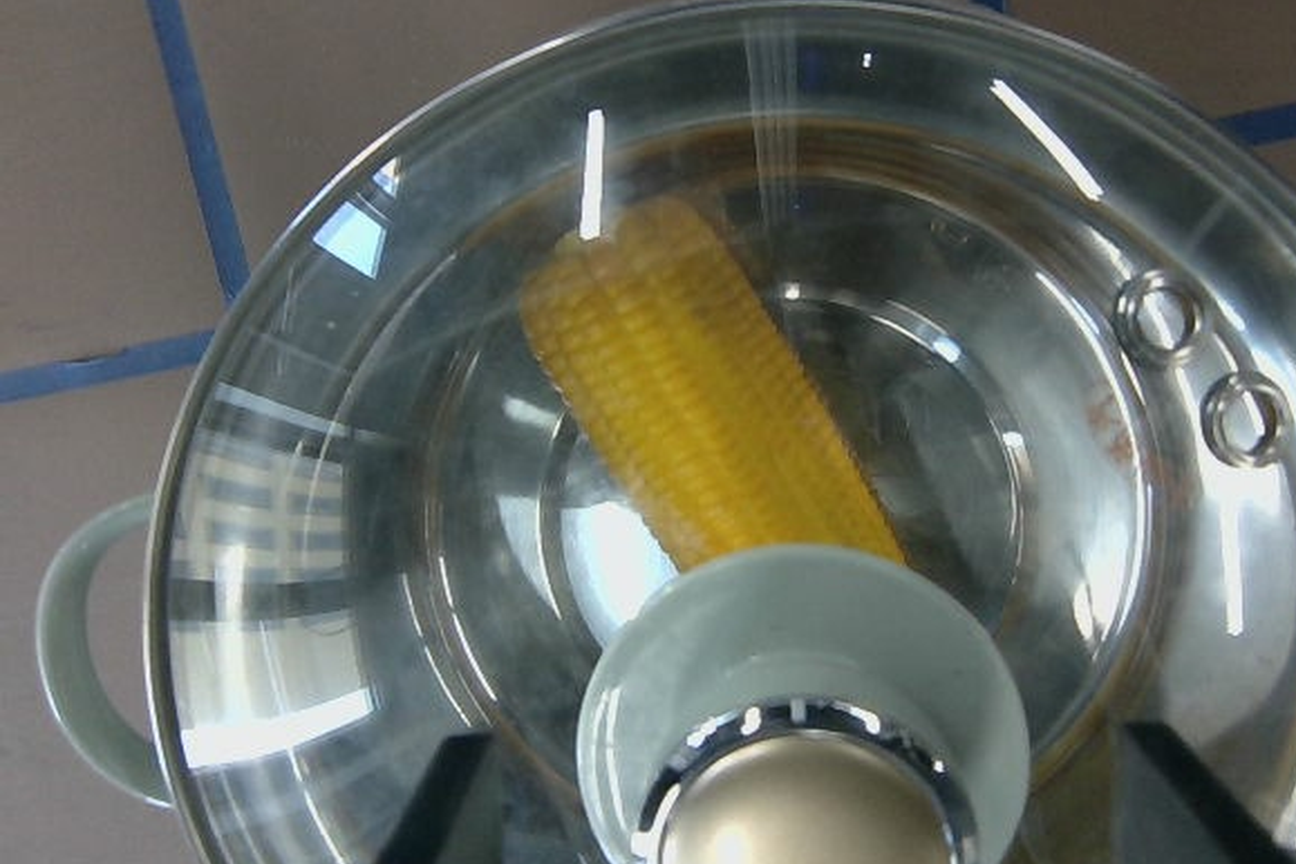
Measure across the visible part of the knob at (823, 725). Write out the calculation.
True size ≈ 6.9 cm
Edge pixels: (578, 725), (1024, 725)
Size in the image = 1024 - 578 = 446 px
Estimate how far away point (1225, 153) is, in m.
0.178
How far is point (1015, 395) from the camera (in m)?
0.275
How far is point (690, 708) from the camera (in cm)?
14.8
